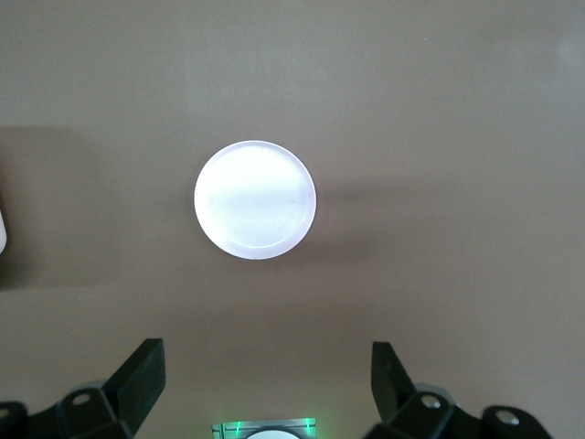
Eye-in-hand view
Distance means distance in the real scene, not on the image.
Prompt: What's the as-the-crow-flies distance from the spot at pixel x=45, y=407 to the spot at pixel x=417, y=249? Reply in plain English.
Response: About 729 millimeters, straight-line.

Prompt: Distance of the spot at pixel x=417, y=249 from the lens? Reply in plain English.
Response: Close to 585 millimeters.

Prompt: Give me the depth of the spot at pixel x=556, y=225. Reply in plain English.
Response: The camera is 581 millimeters from the spot at pixel x=556, y=225.

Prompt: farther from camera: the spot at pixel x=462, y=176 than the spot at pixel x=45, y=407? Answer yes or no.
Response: No

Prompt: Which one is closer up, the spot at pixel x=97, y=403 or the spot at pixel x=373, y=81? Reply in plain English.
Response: The spot at pixel x=97, y=403 is nearer the lens.

